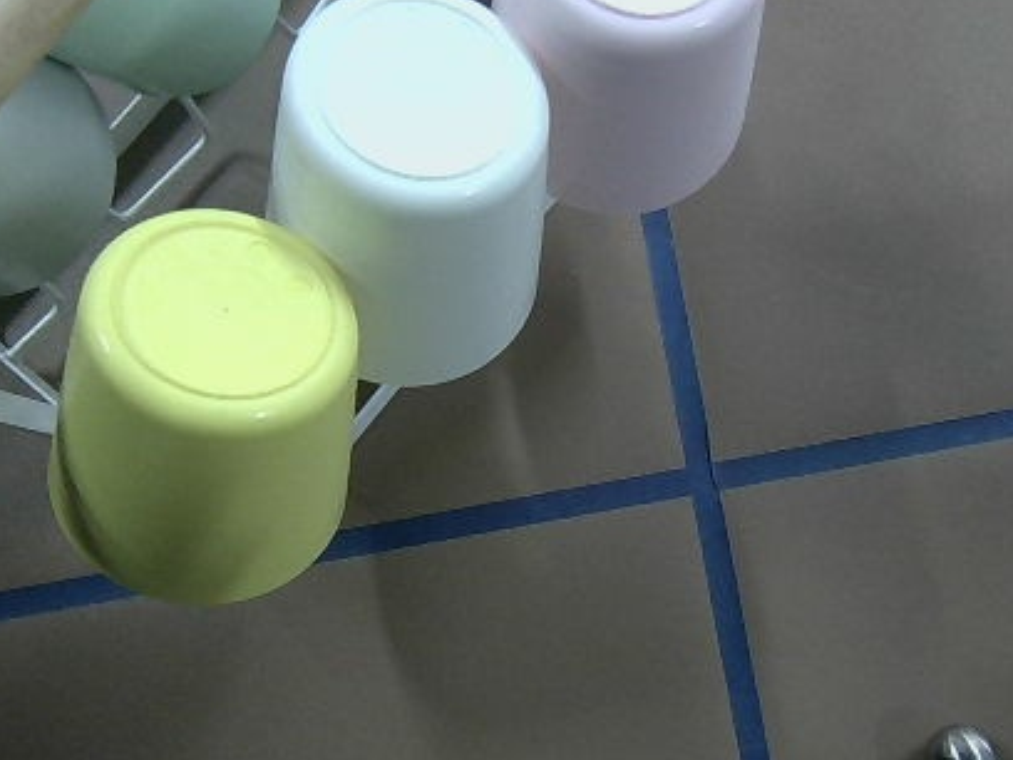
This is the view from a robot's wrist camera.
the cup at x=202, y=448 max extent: 10 cm
